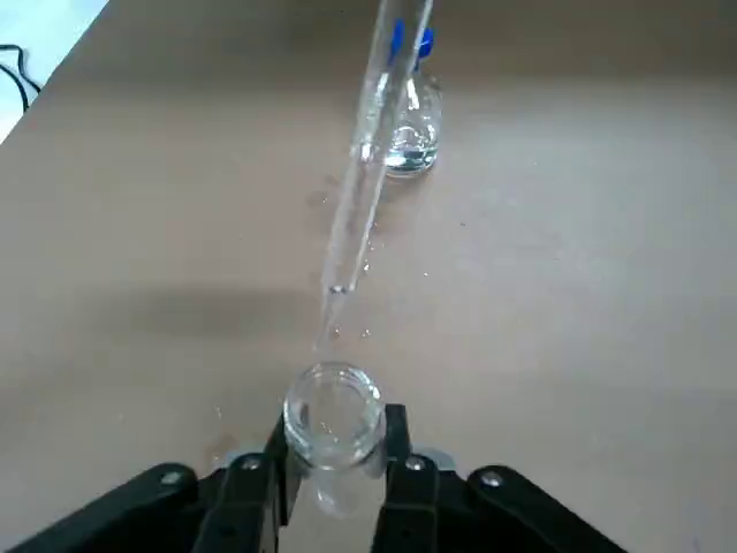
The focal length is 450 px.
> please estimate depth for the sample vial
around 13.2 cm
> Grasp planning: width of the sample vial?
around 2.8 cm
